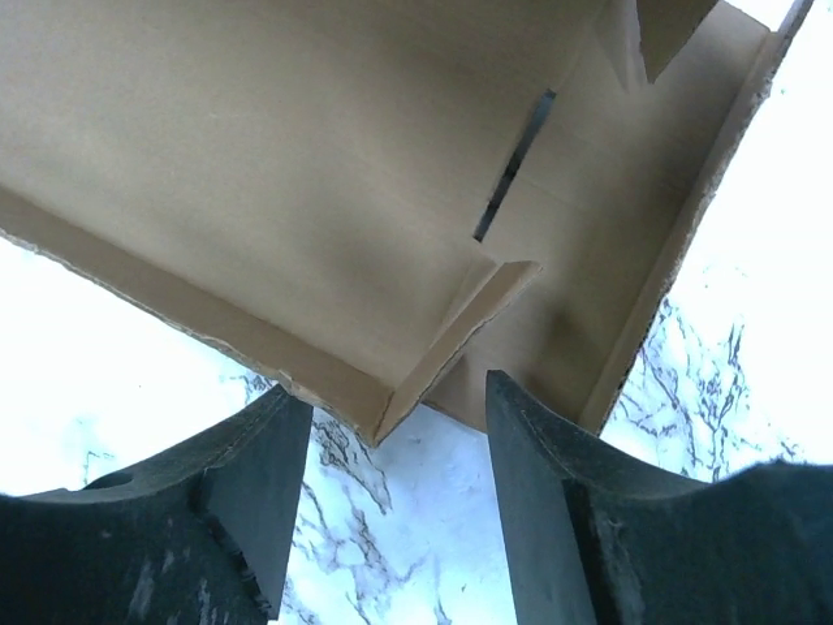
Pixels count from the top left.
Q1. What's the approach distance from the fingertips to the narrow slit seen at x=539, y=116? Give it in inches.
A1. Approximately 3.7 inches.

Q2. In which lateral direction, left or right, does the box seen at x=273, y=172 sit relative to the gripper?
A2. The answer is left.

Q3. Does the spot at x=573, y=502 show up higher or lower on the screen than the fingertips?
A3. In the picture, the spot at x=573, y=502 appears lower than the fingertips.

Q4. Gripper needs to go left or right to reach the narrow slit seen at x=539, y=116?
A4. Right, judging by the image.

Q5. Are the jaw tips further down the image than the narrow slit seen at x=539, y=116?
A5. Yes.

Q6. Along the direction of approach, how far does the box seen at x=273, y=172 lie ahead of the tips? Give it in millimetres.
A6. Around 78 millimetres forward.

